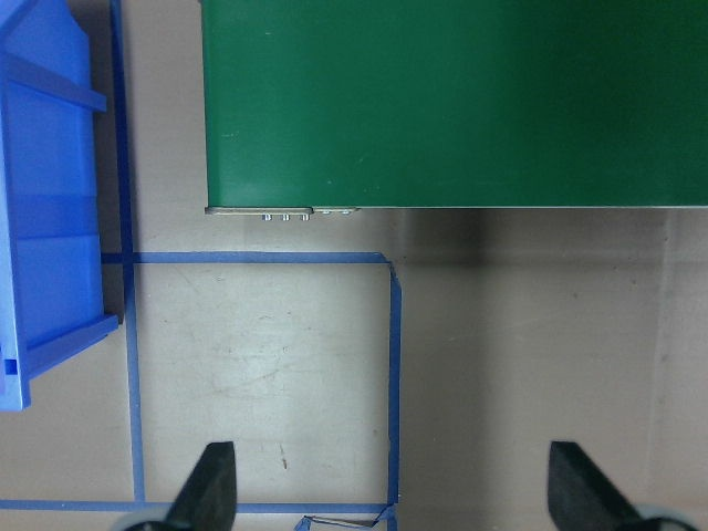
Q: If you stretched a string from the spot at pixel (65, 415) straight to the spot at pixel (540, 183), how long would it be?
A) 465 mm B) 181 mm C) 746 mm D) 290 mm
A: A)
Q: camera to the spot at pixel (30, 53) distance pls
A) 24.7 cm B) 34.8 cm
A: B)
